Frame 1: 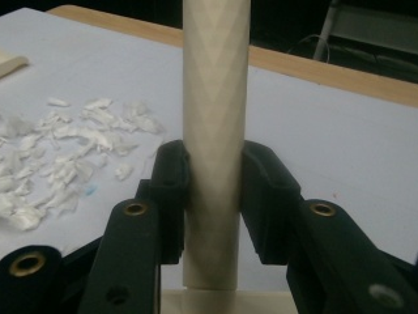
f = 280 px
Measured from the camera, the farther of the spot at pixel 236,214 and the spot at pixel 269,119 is the spot at pixel 269,119.
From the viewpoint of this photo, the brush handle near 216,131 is 89 mm away.
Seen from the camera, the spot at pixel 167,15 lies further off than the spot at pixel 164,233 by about 1392 mm.
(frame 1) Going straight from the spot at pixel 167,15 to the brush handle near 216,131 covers 1579 mm.
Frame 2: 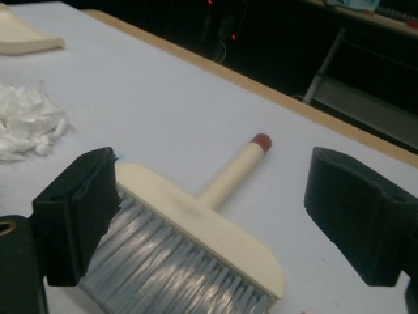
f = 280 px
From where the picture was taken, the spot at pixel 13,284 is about 48 mm away.
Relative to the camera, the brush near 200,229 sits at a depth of 207 mm.
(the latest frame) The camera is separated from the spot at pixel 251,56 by 1895 mm.
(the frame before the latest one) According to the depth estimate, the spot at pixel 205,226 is 95 mm from the camera.
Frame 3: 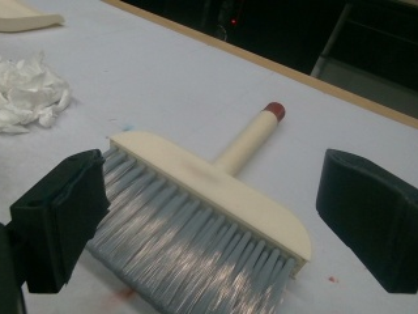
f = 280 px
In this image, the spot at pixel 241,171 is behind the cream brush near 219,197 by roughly 60 mm.
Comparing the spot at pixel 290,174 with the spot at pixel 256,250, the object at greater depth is the spot at pixel 290,174.
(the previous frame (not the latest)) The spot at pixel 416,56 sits 1329 mm from the camera.
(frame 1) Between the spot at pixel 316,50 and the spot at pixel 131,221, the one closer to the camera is the spot at pixel 131,221.
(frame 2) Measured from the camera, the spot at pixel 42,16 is 520 mm away.
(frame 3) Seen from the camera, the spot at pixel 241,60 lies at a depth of 451 mm.
